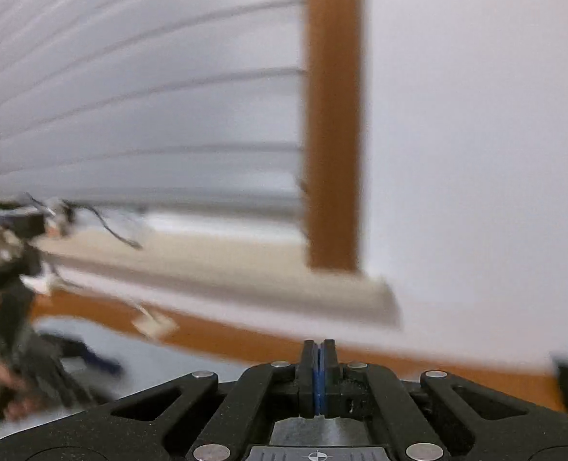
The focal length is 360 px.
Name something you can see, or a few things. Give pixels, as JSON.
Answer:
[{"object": "window blind", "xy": [142, 98]}]

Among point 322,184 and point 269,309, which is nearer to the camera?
point 322,184

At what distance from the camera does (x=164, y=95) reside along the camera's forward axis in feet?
2.038

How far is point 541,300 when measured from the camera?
37.6 cm

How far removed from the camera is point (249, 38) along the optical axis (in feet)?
1.739

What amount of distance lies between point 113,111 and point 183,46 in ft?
0.715

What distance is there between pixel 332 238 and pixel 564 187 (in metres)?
0.306

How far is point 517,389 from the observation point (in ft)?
1.184

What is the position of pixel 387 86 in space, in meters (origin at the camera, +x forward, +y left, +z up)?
(0.405, -0.122, 0.178)

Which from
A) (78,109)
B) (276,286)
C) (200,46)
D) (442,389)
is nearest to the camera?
(442,389)

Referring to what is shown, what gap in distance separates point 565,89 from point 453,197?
20.6 cm

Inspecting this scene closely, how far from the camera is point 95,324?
531mm

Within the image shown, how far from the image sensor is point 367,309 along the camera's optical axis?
480 mm

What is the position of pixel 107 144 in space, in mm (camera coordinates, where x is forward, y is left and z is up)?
(711, 388, 194)

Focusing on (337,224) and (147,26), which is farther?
(147,26)

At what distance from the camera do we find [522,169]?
359 mm

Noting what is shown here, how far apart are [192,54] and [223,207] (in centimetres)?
28.7

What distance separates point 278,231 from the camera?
0.616 metres
